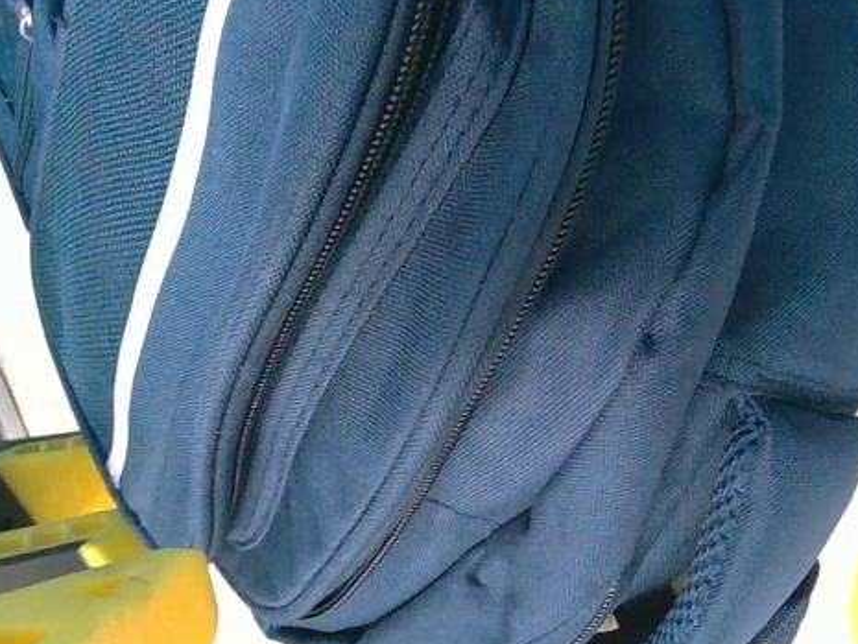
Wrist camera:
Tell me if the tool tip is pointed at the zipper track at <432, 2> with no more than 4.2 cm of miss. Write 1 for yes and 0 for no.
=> 0
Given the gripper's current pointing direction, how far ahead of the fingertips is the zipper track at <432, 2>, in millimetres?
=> Still 50 mm.
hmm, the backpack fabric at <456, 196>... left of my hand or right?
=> From what I can see, left.
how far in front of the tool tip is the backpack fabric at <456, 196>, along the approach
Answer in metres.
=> 0.048 m more.
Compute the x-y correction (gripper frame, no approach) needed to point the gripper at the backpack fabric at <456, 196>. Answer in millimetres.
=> It's 12 mm to the left and 37 mm up in the gripper's frame.
